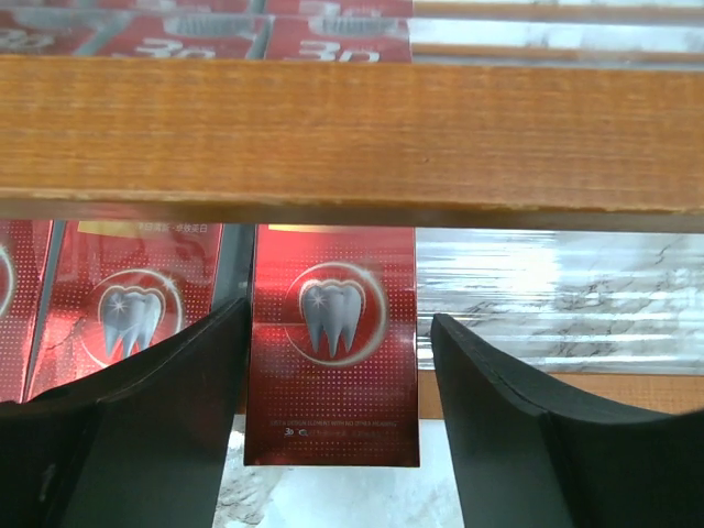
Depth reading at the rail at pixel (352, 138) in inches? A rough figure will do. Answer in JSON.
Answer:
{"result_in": 2}
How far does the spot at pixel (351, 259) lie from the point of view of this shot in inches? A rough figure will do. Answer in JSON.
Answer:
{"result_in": 5}
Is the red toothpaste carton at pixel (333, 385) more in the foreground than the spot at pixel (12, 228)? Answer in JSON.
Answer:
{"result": true}
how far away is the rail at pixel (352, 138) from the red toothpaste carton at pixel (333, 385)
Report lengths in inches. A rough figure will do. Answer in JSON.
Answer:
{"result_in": 3}
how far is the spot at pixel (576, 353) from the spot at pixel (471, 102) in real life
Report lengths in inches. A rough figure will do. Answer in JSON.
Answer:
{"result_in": 7}
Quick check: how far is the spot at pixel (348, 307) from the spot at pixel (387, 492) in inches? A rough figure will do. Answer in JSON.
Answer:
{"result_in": 4}
